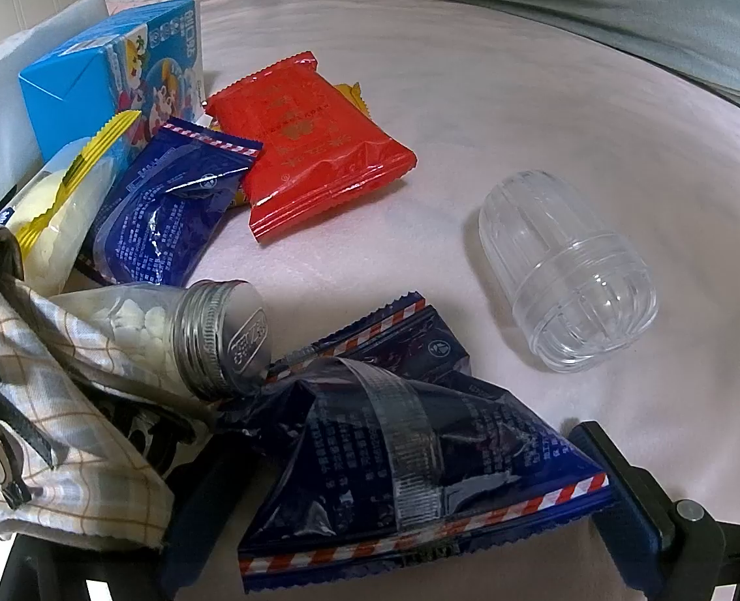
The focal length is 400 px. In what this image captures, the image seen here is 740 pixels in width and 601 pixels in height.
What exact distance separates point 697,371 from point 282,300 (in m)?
0.191

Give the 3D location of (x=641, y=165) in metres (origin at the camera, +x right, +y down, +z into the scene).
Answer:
(0.183, -0.095, 0.223)

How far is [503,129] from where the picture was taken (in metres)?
0.242

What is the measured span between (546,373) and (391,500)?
99 mm

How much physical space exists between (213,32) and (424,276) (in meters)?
0.481

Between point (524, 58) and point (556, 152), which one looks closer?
point (556, 152)

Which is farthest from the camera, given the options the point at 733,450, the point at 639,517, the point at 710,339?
the point at 710,339

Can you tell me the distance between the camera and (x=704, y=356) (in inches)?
5.57

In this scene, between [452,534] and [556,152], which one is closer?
[452,534]

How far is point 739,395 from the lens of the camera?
0.419ft

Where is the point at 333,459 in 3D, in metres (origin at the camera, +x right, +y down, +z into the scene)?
(-0.008, 0.031, 0.076)

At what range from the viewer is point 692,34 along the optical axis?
0.257 meters

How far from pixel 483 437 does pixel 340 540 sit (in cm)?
3.6

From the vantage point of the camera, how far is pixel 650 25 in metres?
0.279

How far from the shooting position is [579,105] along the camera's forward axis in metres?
0.267

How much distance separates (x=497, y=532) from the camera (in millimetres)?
68

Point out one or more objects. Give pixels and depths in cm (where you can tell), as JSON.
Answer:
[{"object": "black bow", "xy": [12, 414]}, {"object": "clear plastic capsule", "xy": [564, 274]}, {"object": "pink bed", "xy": [532, 98], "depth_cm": 27.0}, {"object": "dark blue snack packet", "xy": [415, 455], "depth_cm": 7.5}, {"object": "metal lid", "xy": [187, 334]}, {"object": "red packet", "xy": [310, 143]}]

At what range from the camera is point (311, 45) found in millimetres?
343
